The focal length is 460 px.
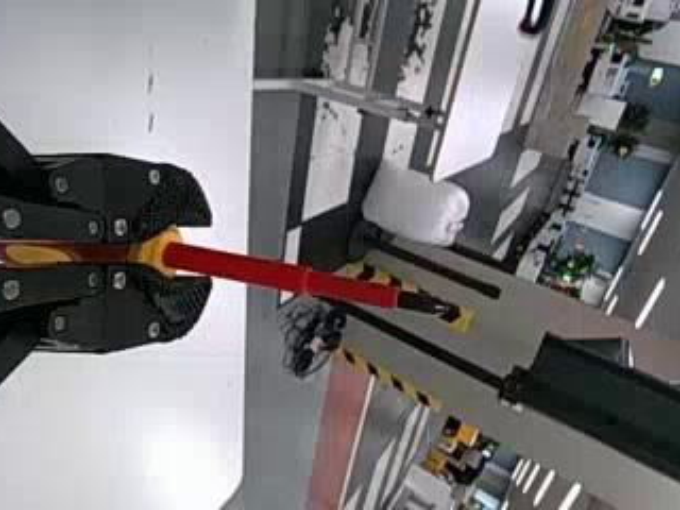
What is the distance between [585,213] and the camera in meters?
11.74

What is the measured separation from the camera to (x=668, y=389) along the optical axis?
1506mm

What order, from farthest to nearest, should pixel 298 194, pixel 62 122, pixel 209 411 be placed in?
pixel 298 194
pixel 209 411
pixel 62 122

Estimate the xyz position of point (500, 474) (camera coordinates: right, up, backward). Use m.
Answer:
(3.571, -4.905, -10.110)

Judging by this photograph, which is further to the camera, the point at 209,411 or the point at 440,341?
the point at 440,341

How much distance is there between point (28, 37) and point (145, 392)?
0.42m

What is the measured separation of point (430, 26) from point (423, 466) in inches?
361.50

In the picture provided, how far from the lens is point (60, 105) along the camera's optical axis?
14.96 inches

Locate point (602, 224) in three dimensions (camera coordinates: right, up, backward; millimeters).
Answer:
(6733, 792, -11550)

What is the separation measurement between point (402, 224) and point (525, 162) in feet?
16.55

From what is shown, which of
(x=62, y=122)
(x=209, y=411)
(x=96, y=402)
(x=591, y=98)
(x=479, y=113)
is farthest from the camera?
(x=591, y=98)

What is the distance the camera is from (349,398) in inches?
157.94

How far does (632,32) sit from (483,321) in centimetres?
815.3

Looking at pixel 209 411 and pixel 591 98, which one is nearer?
pixel 209 411

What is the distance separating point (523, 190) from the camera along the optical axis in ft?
25.12

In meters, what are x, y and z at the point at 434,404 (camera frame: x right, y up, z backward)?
(0.583, -0.925, -2.823)

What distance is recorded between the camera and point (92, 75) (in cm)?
39.1

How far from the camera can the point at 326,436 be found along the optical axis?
153.98 inches

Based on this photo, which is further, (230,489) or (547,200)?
(547,200)

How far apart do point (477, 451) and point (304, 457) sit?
24.120 ft

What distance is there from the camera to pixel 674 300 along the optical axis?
631.1 cm

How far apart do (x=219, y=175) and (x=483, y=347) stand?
2282mm

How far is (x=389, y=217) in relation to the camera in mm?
2571
